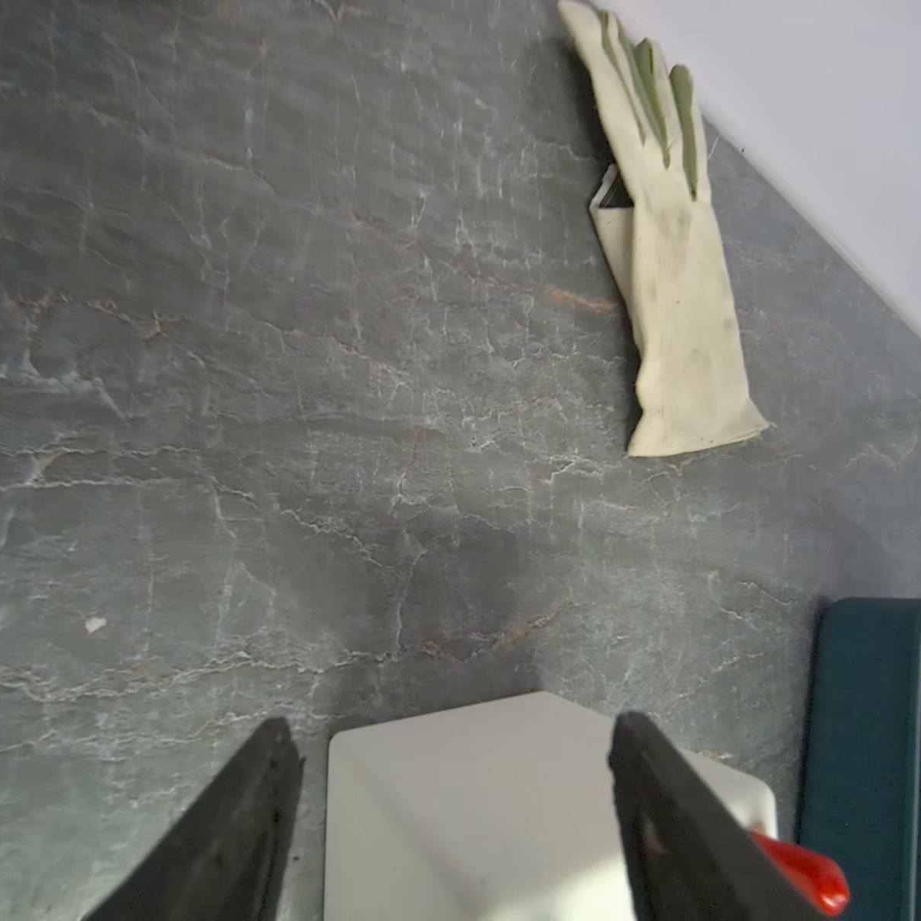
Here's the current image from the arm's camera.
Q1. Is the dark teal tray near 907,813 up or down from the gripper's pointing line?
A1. The gripper should go down.

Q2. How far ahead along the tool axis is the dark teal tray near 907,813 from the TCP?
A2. Looks like 114 mm.

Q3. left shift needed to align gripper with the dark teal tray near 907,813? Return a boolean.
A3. False

